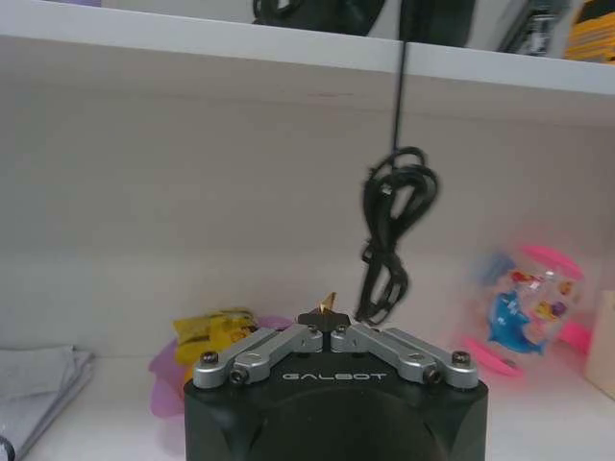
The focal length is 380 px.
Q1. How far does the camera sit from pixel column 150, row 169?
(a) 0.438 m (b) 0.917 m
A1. a

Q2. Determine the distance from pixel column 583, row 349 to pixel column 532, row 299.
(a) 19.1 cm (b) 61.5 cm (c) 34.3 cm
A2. a

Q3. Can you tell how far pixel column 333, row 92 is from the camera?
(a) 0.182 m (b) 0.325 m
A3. b

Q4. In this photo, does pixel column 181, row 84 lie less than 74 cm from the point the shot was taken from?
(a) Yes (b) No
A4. a

